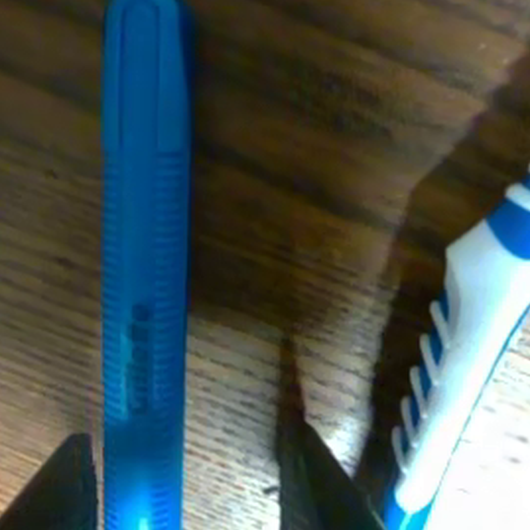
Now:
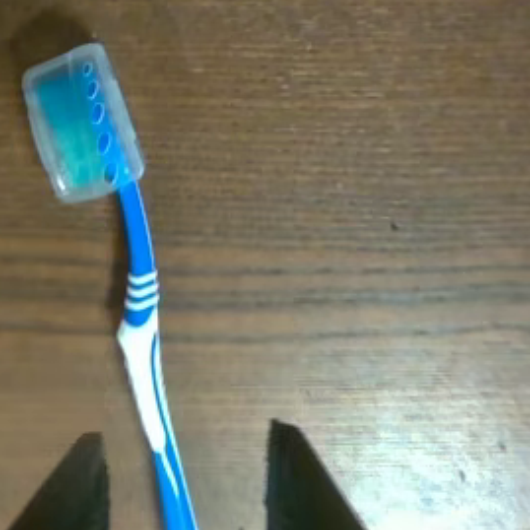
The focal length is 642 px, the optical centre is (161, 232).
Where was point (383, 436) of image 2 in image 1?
out of view
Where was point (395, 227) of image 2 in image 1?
out of view
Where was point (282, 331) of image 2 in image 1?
out of view
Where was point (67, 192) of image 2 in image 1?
out of view
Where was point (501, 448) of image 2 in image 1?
out of view
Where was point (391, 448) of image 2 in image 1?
out of view
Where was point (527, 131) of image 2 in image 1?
out of view
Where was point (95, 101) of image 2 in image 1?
out of view
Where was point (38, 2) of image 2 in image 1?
out of view
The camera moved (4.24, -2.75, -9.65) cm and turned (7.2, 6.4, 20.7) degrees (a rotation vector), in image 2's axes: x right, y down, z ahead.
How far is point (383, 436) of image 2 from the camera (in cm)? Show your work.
Match in image 1: out of view, so can't triangulate
Depth by eye ≈ 19.3 cm
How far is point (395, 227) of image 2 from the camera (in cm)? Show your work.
Match in image 1: out of view, so can't triangulate
Depth by eye ≈ 18.3 cm
